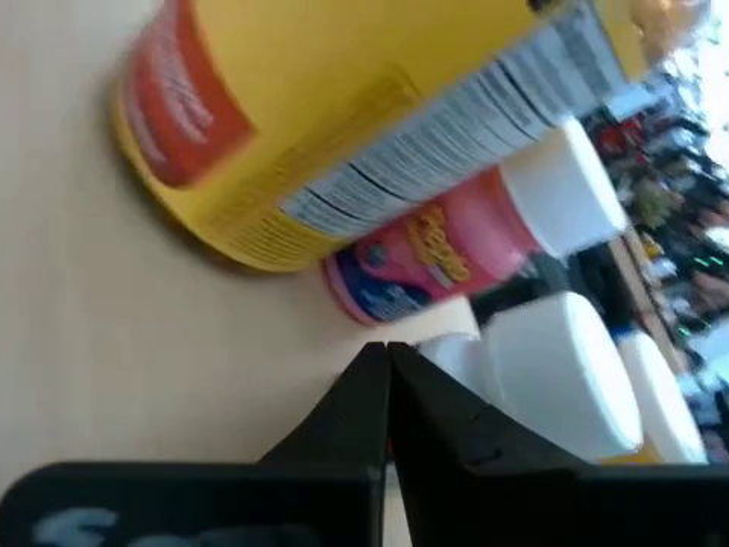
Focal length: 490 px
1. Which is closer to where the photo was taken from, the point at (193, 438) or the point at (457, 263)?
the point at (193, 438)
2. What is the direct line distance between the point at (438, 140) and the point at (193, 438)?
7.6 cm
3. Is the separation between the point at (418, 31) and the camera under 20 cm?
yes
4. Who's closer to the camera, the point at (536, 47) or the point at (719, 380)?
the point at (536, 47)
5. Which one's further back, the point at (438, 140) or the point at (673, 268)?
the point at (673, 268)
